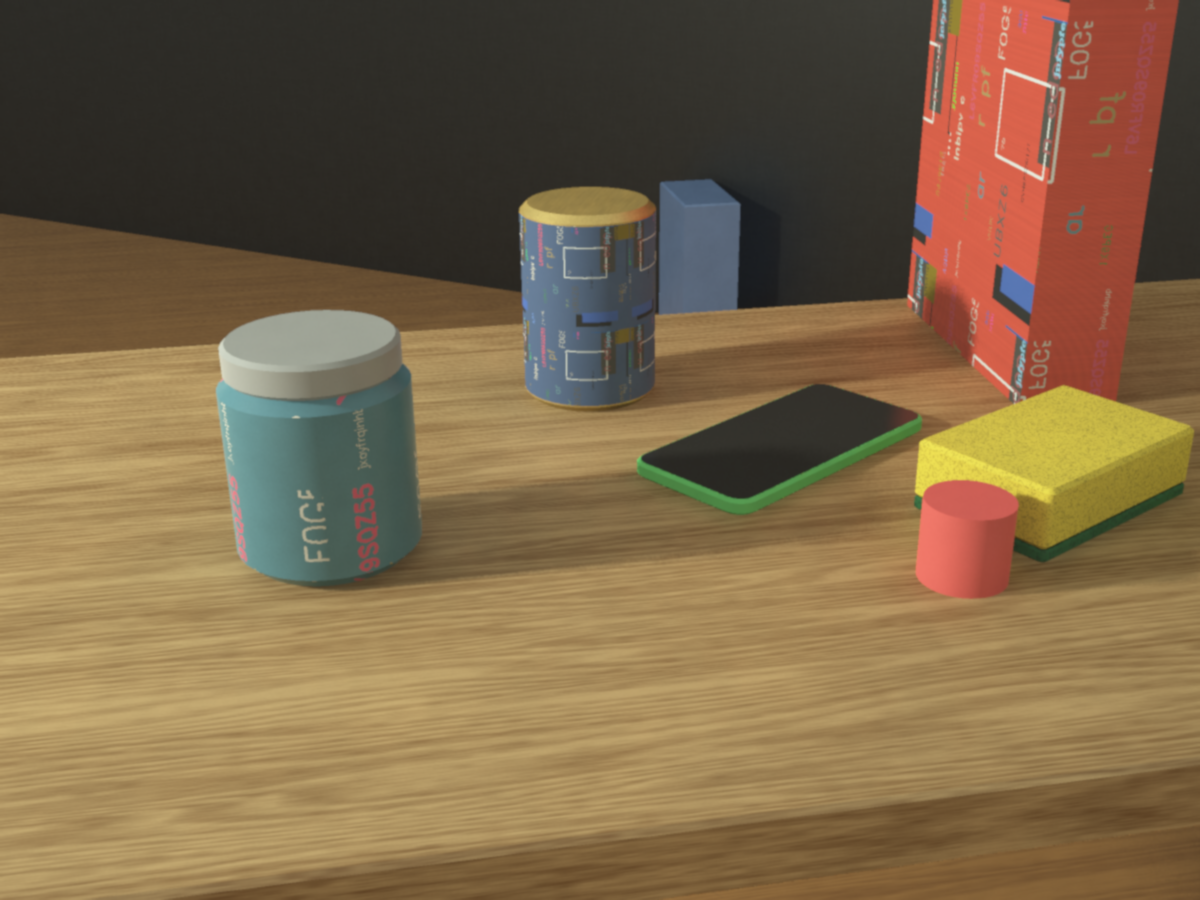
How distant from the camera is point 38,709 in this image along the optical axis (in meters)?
0.485

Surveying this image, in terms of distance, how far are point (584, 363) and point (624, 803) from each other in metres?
0.333

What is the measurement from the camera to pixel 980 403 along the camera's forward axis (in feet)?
2.449

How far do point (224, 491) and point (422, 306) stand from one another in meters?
2.831

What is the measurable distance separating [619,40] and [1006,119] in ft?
8.371

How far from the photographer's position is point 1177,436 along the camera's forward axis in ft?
2.024

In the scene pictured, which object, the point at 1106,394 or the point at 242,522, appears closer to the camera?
the point at 242,522

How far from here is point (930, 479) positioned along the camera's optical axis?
61.5 centimetres

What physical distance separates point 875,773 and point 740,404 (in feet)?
1.084

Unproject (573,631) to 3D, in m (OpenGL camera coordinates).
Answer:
(-0.010, -0.072, -0.531)

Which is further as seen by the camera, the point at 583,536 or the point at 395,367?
the point at 583,536

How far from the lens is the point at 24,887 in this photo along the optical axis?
401 millimetres

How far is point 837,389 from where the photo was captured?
2.446ft

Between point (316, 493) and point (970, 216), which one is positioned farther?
point (970, 216)

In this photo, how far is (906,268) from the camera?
302.7 centimetres

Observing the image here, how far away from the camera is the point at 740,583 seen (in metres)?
0.564

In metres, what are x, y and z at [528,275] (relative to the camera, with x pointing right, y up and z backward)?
(-0.039, 0.094, -0.725)

